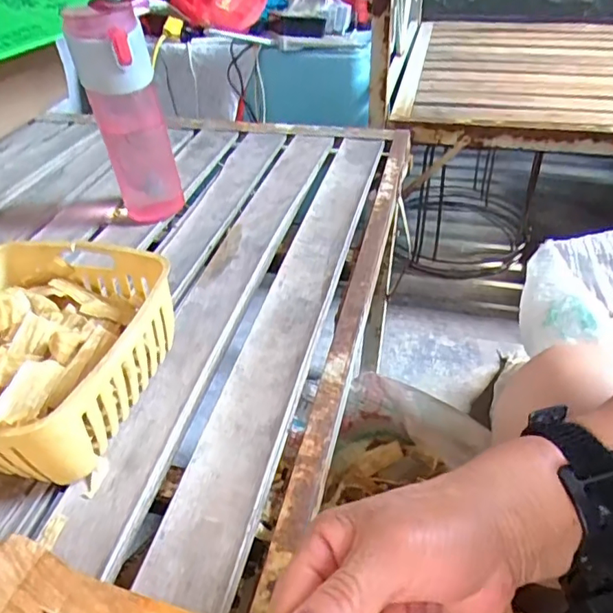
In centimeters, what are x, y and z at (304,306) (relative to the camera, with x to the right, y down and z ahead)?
(-0.2, 0.0, 50.4)

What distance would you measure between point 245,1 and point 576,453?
1.215 meters

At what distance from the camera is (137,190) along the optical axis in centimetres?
60.0

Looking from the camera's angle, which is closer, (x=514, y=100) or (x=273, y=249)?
(x=273, y=249)

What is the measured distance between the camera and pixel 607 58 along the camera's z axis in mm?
1171

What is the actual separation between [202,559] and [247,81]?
104.1 cm

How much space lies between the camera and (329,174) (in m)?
0.680

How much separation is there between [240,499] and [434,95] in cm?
88.0

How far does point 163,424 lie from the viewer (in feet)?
1.351

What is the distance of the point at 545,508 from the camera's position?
242mm

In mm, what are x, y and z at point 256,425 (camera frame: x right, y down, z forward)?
(-37, 89, 411)

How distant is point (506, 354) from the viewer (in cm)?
99.3

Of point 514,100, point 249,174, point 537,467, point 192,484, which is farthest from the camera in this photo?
point 514,100

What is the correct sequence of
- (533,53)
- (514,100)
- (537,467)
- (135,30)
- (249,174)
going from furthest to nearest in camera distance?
1. (533,53)
2. (514,100)
3. (249,174)
4. (135,30)
5. (537,467)

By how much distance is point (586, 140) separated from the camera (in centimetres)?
86.6

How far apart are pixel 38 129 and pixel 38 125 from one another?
2.1cm

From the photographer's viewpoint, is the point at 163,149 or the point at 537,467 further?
the point at 163,149

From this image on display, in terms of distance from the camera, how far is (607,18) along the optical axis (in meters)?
1.412

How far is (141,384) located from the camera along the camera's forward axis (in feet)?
1.388

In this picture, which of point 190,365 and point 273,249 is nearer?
point 190,365

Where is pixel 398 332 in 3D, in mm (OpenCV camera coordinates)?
(177, 50, 1059)

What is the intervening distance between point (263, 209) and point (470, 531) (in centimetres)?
47.1

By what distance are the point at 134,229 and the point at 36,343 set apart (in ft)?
0.821
